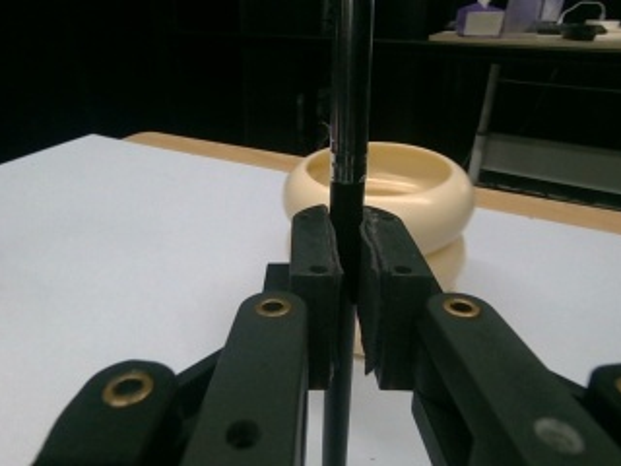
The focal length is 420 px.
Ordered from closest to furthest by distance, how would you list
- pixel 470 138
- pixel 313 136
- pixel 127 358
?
pixel 127 358
pixel 470 138
pixel 313 136

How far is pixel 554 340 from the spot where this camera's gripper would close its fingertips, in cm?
20.0

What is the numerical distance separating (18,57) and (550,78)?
161.7 centimetres

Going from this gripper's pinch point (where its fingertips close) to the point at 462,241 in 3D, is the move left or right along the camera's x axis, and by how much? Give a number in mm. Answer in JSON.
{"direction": "right", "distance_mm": 74}

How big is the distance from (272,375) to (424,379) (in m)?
0.033

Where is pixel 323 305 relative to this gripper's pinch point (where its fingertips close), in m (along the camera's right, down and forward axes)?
(-0.006, 0.007, -0.036)

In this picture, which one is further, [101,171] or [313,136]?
[313,136]

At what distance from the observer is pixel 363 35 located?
0.081 meters

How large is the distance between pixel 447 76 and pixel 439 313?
1.701 metres

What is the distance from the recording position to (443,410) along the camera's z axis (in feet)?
0.231

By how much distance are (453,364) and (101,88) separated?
1.555 meters

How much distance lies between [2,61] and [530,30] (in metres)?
1.393

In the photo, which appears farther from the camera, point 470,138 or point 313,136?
point 313,136

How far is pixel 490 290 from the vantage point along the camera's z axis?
291 mm

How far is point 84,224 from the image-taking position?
388 millimetres

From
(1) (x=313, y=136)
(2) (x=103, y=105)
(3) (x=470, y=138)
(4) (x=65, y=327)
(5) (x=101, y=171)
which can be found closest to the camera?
(4) (x=65, y=327)

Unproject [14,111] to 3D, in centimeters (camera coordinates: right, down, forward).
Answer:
(-82.3, -33.7, 116.3)

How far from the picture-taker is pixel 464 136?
163.6 centimetres

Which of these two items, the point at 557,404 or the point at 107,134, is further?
the point at 107,134

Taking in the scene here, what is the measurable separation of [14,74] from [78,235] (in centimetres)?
107.7

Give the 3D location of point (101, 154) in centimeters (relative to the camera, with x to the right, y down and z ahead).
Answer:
(-27.5, -10.4, 55.4)

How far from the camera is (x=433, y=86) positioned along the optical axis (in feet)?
5.279

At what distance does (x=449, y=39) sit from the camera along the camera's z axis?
1074mm

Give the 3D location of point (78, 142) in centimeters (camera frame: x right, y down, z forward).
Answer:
(-32.9, -12.8, 59.6)

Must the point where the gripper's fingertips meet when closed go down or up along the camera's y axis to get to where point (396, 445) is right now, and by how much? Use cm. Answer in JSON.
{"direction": "down", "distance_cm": 9.2}

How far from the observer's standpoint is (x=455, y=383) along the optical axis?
61 millimetres

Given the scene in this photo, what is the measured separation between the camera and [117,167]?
508 millimetres
